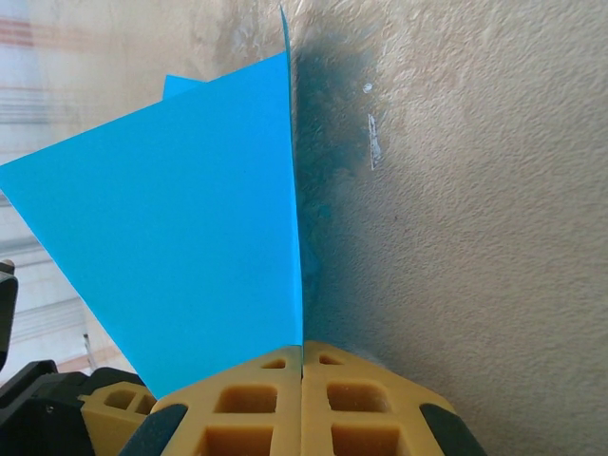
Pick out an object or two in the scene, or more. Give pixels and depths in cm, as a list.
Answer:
- plane [191, 247]: 10.7 cm

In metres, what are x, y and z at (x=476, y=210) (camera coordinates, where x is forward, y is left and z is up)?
(0.070, -0.033, 0.003)

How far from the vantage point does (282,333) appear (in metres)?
0.110

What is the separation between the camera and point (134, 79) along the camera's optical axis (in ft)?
0.671

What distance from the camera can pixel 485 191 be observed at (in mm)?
68

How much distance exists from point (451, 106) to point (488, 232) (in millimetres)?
25

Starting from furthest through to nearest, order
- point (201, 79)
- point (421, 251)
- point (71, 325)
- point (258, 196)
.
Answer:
point (71, 325), point (201, 79), point (258, 196), point (421, 251)

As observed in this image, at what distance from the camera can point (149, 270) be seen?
0.361 ft

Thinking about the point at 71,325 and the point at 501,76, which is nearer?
the point at 501,76

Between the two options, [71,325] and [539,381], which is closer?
[539,381]

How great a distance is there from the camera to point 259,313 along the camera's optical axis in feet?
0.359

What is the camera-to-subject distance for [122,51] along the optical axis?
213 millimetres

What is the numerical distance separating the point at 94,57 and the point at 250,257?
24.0cm

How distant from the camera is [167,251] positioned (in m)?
0.108

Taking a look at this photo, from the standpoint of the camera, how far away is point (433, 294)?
81 mm

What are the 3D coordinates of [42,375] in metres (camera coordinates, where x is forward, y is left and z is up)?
(0.166, 0.116, -0.067)

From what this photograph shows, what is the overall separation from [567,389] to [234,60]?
0.406ft

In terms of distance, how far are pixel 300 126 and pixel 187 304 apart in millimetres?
62
